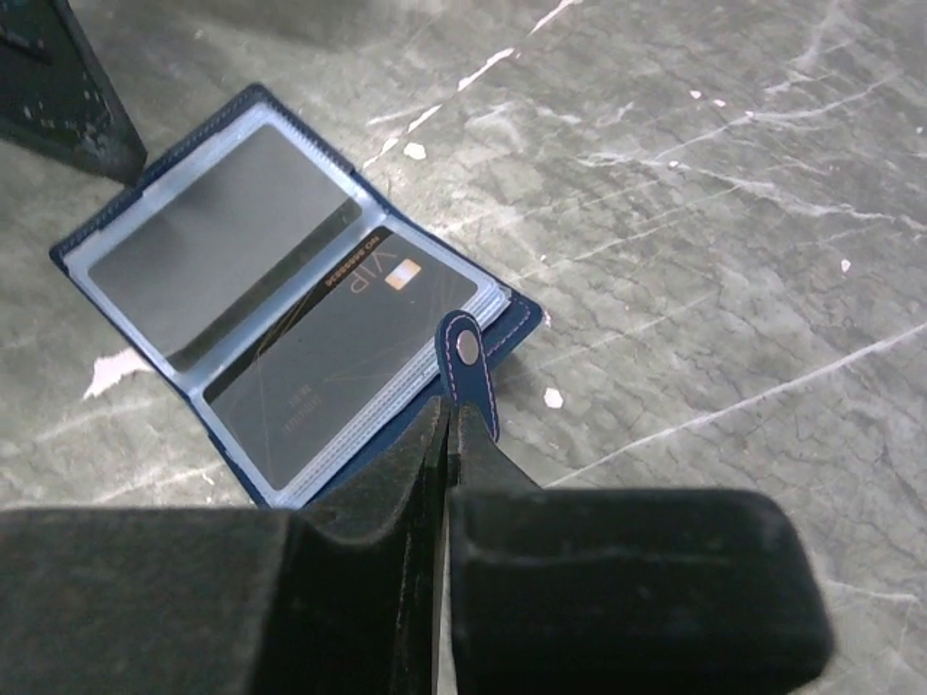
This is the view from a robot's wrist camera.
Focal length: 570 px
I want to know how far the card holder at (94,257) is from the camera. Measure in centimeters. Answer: 20.7 cm.
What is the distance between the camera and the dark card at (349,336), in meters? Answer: 0.192 m.
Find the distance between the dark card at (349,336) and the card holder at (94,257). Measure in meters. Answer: 0.103 m.
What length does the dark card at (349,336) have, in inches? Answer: 3.5 in.
